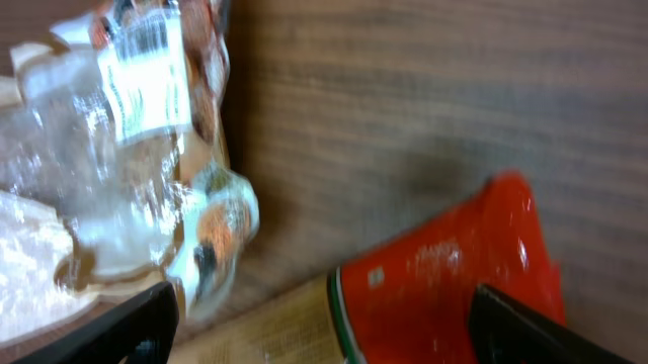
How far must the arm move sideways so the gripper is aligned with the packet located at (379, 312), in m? right by 0.018
